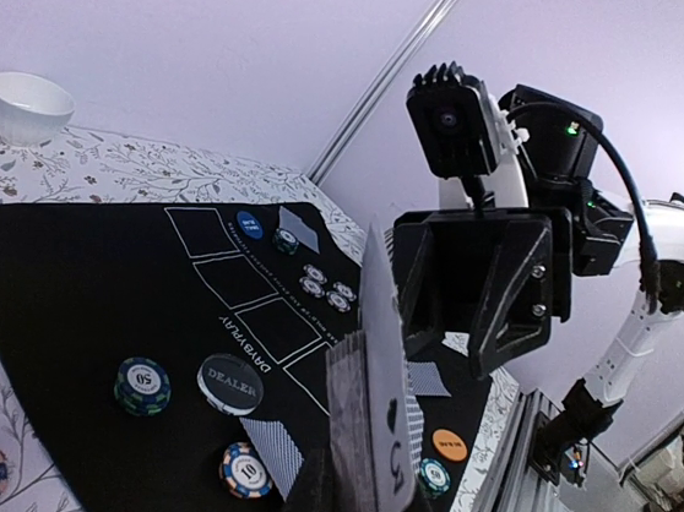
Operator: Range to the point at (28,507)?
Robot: 16.1 cm
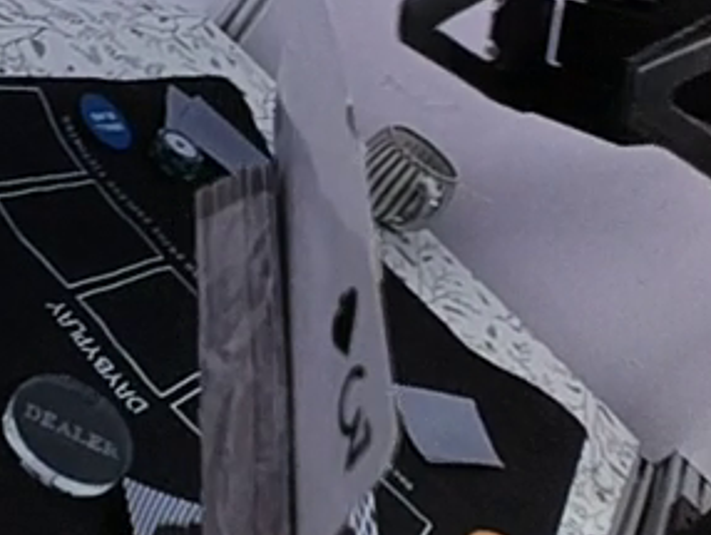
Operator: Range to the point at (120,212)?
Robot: 52.2 cm
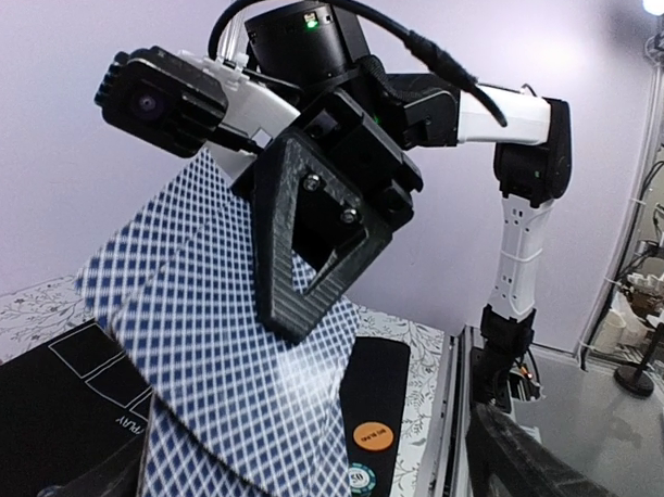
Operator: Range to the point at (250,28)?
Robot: 19.6 cm
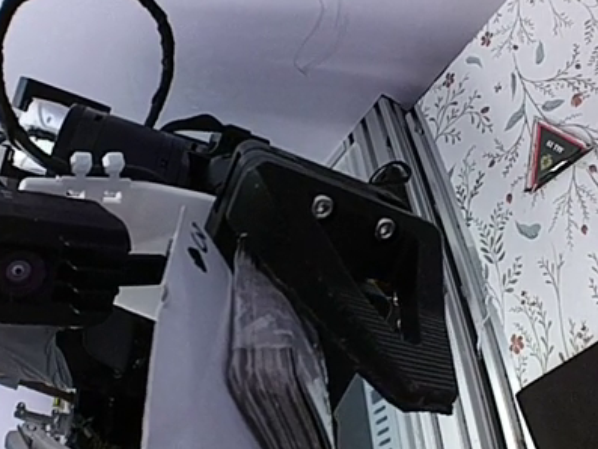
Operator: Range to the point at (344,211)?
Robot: 14.9 cm
